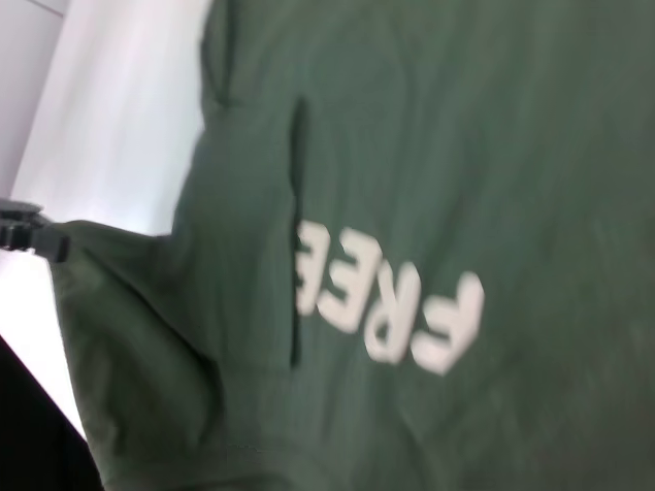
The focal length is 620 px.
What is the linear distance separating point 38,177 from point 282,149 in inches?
19.64

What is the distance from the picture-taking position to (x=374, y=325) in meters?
0.35

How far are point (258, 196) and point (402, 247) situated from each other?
0.477 ft

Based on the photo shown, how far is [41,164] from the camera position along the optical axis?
0.81 meters

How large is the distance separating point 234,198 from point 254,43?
0.12 meters

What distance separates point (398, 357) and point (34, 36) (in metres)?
0.79

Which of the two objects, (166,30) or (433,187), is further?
(166,30)

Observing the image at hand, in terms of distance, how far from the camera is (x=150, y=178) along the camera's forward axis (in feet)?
1.95

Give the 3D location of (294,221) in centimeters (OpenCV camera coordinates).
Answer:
(-2.2, -1.6, 42.1)

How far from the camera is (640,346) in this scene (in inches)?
9.91

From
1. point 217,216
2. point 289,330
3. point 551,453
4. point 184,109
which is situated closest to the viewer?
point 551,453

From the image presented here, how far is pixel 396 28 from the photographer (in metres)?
0.39

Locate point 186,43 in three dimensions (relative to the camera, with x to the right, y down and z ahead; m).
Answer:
(-0.134, -0.192, 0.600)

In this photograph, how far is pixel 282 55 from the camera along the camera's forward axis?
0.47 meters

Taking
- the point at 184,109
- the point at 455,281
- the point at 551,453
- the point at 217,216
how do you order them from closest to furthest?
the point at 551,453
the point at 455,281
the point at 217,216
the point at 184,109

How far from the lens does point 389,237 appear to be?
35.5cm

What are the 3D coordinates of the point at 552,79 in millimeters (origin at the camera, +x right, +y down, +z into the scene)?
(109, -81, 306)

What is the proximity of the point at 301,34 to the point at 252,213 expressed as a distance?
0.442 feet

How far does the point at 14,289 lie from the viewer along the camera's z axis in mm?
780

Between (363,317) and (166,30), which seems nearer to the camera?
(363,317)

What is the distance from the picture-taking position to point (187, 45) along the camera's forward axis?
597mm

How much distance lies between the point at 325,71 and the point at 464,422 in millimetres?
252

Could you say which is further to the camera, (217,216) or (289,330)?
(217,216)
